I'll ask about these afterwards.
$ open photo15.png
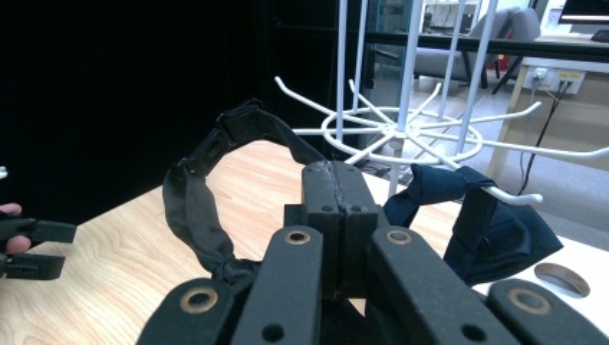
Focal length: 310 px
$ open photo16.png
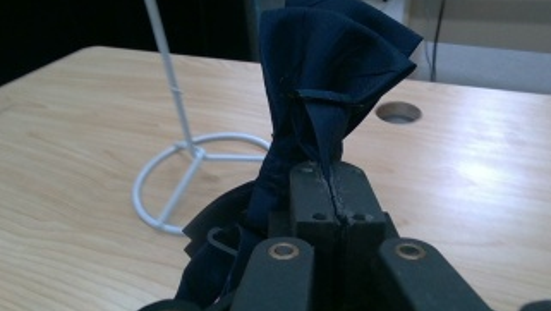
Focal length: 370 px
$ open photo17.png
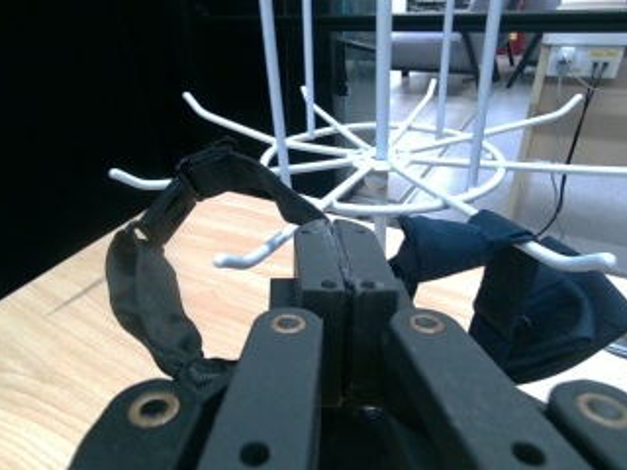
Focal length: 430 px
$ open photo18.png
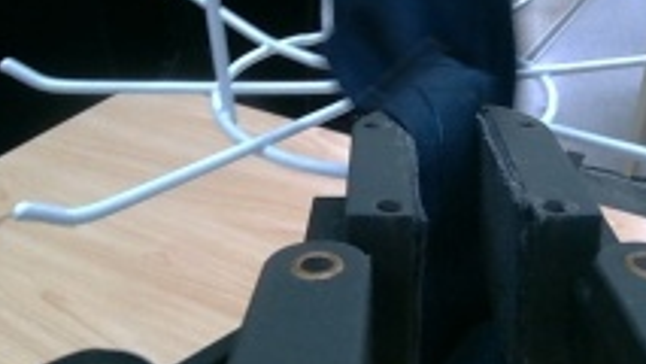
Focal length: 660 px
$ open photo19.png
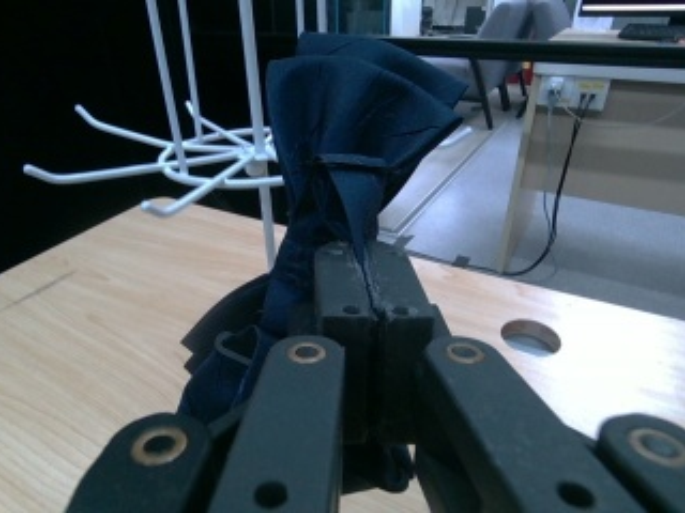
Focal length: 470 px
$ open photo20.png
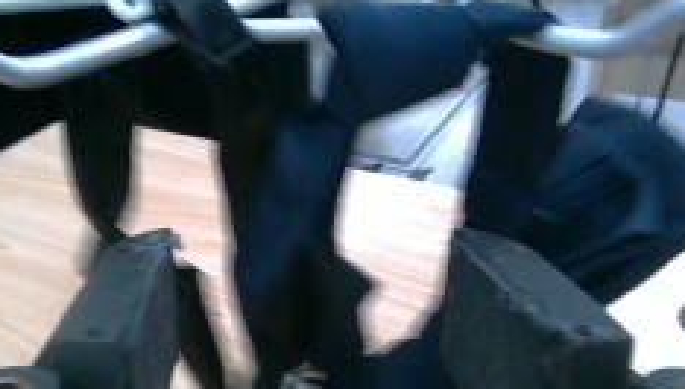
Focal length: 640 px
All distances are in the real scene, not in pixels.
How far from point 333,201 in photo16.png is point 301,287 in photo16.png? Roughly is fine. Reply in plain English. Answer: Going straight from point 301,287 in photo16.png to point 333,201 in photo16.png covers 3 cm.
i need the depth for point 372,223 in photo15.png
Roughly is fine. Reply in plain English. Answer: Measured from the camera, point 372,223 in photo15.png is 8 cm away.
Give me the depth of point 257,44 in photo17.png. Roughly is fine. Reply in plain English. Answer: The depth of point 257,44 in photo17.png is 125 cm.
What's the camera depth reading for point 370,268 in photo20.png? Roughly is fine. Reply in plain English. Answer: From the lens, point 370,268 in photo20.png is about 39 cm away.
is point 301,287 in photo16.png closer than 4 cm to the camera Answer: nope
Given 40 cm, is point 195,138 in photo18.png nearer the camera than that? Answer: nope
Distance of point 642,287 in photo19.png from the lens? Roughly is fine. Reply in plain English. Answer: Point 642,287 in photo19.png sits 157 cm from the camera.
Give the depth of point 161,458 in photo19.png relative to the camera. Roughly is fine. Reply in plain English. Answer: Point 161,458 in photo19.png is at a depth of 5 cm.
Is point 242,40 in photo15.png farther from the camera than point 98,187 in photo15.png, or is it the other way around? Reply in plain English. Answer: Of point 242,40 in photo15.png and point 98,187 in photo15.png, the one farther from the camera is point 242,40 in photo15.png.
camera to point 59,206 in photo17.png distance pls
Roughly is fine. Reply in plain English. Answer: Looking through the camera, point 59,206 in photo17.png is about 109 cm away.
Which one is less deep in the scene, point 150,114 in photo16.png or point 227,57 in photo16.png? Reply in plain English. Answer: Between point 150,114 in photo16.png and point 227,57 in photo16.png, the one that comes first in depth is point 150,114 in photo16.png.
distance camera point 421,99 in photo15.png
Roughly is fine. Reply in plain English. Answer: Measured from the camera, point 421,99 in photo15.png is 284 cm away.
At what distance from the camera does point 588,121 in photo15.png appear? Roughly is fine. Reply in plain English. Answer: Point 588,121 in photo15.png sits 111 cm from the camera.
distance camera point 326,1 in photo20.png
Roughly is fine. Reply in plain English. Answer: Point 326,1 in photo20.png lies at roughly 16 cm from the camera.
